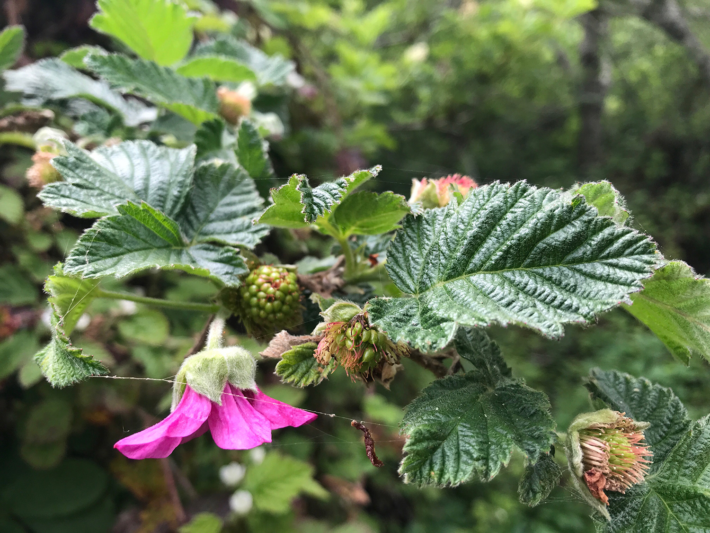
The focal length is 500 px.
What is the distance between the camera and the aggregate berry fruit at [360, 348] (millimetres)?
Answer: 86 mm
What's the minimum gripper opening that fits around the plant stem at [158, 302] (millimetres)?
Answer: 2 mm
How much distance separates the camera from the drooping flower at [216, 407] (millimetres)?
Answer: 88 mm
Can I get the width of the fuzzy flower bud at [607, 453] (millimetres)?
Answer: 15 mm
Determine the length of the drooping flower at [216, 407]. (Unit: millimetres)
Answer: 36 mm
How wide is the aggregate berry fruit at [360, 348] from the gripper's point of view (millimetres)?
Answer: 14 mm
how long the plant stem at [158, 302] is (millimetres)?
Answer: 27 mm
Give me the longest visible dimension of the serrated green leaf at [507, 265]. (Unit: millimetres)
Answer: 48 mm
